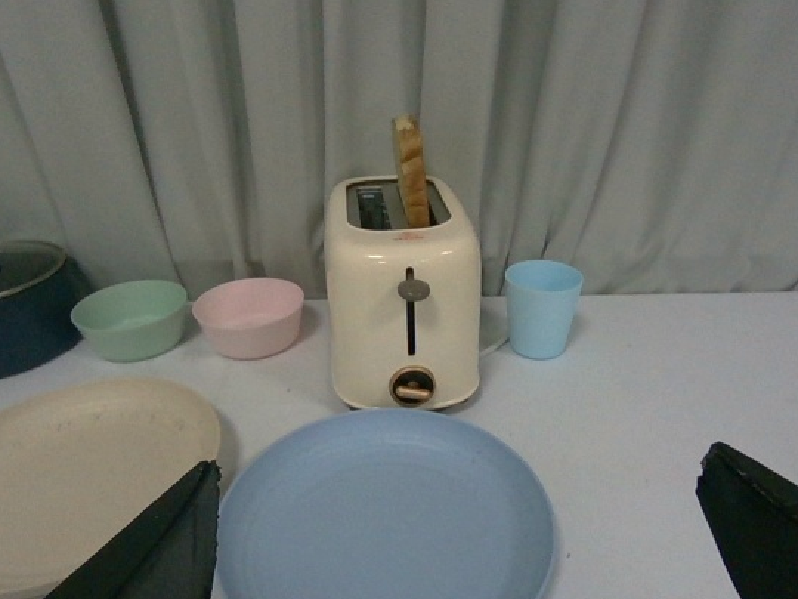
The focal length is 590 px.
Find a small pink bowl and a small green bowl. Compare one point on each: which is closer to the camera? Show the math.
Small pink bowl: pixel (263, 306), depth ≈ 67.3 cm
Small green bowl: pixel (142, 332), depth ≈ 60.1 cm
Depths: 60.1 < 67.3
Answer: small green bowl
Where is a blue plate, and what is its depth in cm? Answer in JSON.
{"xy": [384, 550], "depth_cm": 39.7}
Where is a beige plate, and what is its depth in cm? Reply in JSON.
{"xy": [27, 494], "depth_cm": 45.3}
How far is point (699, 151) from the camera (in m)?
0.606
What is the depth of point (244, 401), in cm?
55.4
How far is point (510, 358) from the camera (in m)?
0.605
